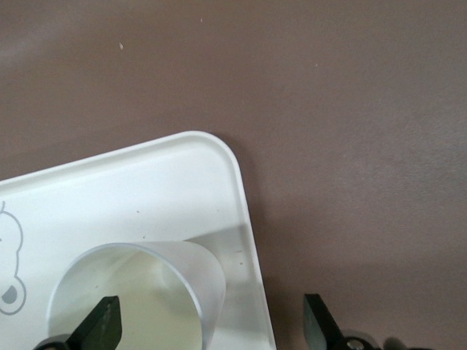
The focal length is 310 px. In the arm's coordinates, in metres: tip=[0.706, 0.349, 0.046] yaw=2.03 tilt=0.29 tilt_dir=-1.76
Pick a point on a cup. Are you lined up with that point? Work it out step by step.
Cup: at (168, 283)
Going straight down, the gripper lands at: (212, 299)
Error right in the picture ≈ -0.042 m
Error up in the picture ≈ -0.003 m
Picture right, in the arm's axes = (cos(yaw), sin(yaw)) = (cos(2.03), sin(2.03)) = (-0.443, 0.896)
Picture up, in the arm's axes = (-sin(yaw), cos(yaw)) = (-0.896, -0.443)
Move = error right × picture right + error up × picture up = -0.042 × (-0.443, 0.896) + (-0.003) × (-0.896, -0.443) = (0.021, -0.036) m
Target = tip + move = (0.706, 0.349) + (0.021, -0.036) = (0.727, 0.313) m
Distance to move = √(0.021² + (-0.036)²) = 0.042 m
Lined up (within 0.02 m)? 0.042 ≥ 0.02, so no
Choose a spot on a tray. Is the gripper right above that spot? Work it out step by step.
Tray: at (172, 187)
Going straight down, the gripper lands at: (212, 299)
Error right in the picture ≈ -0.039 m
Error up in the picture ≈ 0.063 m
Picture right, in the arm's axes = (cos(yaw), sin(yaw)) = (cos(2.03), sin(2.03)) = (-0.443, 0.896)
Picture up, in the arm's axes = (-sin(yaw), cos(yaw)) = (-0.896, -0.443)
Move = error right × picture right + error up × picture up = -0.039 × (-0.443, 0.896) + 0.063 × (-0.896, -0.443) = (-0.039, -0.063) m
Target = tip + move = (0.706, 0.349) + (-0.039, -0.063) = (0.667, 0.286) m
Distance to move = √((-0.039)² + (-0.063)²) = 0.074 m
Lined up (within 0.02 m)? 0.074 ≥ 0.02, so no
